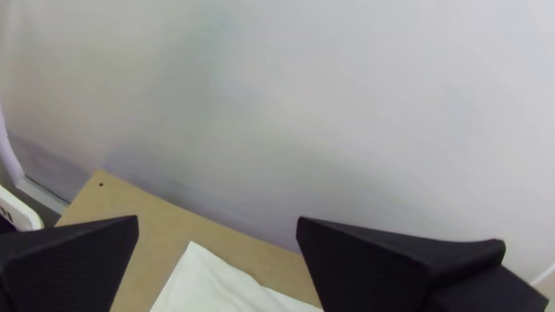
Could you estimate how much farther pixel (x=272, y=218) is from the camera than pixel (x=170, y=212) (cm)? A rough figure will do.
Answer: Approx. 12 cm.
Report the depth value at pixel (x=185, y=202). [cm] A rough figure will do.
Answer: Approx. 55 cm.
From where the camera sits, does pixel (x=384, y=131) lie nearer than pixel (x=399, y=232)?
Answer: Yes.
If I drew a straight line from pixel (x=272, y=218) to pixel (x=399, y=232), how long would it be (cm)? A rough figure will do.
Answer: Approx. 27 cm.
